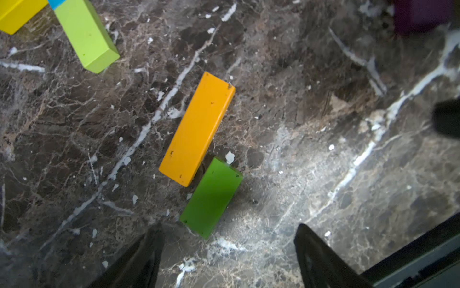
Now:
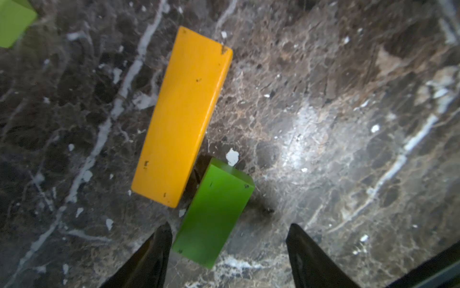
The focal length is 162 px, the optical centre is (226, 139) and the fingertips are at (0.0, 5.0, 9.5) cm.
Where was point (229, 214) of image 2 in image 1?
[223, 196]
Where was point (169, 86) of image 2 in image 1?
[193, 105]
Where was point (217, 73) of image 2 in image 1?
[224, 100]
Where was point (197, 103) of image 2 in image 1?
[210, 117]
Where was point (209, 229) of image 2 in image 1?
[208, 206]
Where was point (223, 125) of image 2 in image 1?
[225, 134]
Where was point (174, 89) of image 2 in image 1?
[196, 107]
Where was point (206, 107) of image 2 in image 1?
[215, 120]
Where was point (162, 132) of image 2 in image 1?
[184, 133]
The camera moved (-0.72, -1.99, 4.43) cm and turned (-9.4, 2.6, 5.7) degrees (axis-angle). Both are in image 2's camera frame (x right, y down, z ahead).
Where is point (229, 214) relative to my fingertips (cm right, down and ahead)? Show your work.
In image 1: (223, 196)
Lens distortion: small
Corrected for the turn = (223, 196) rotated by (9.4, -2.6, -5.7) degrees = (220, 168)
Disparity in y = 168 - 214 = -46 px
Pixels from centre = 168 - 139 = 29 px
Depth = (focal length * move down - pixels from centre * move ahead) / disparity = (162 * (-1.99) - 29 * 4.43) / (-46) = (-322.38 - 128.47) / (-46) = -450.85 / (-46) = 9.8 cm
Right of the camera ≈ 0.2 cm
Down from the camera ≈ 4.2 cm
Offset = (right, down, depth) - fingertips = (0.2, 4.2, 9.8) - (0.0, 5.0, 9.5) = (0.2, -0.8, 0.3) cm
Is that point where the fingertips would close? maybe
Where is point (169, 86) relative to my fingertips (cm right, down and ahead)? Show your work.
In image 1: (193, 105)
Lens distortion: small
Corrected for the turn = (193, 105) rotated by (9.4, -2.6, -5.7) degrees = (179, 80)
Disparity in x = 179 - 169 = 10 px
Pixels from centre = 179 - 226 = -47 px
Depth = (focal length * move right - pixels from centre * move ahead) / disparity = (162 * (-0.72) - (-47) * 4.43) / 10 = (-116.64 - (-208.21)) / 10 = 91.57 / 10 = 9.2 cm
Right of the camera ≈ -3.2 cm
Down from the camera ≈ -2.8 cm
Offset = (right, down, depth) - fingertips = (-3.2, -2.8, 9.2) - (0.0, 5.0, 9.5) = (-3.2, -7.8, -0.3) cm
Is that point where the fingertips would close? no
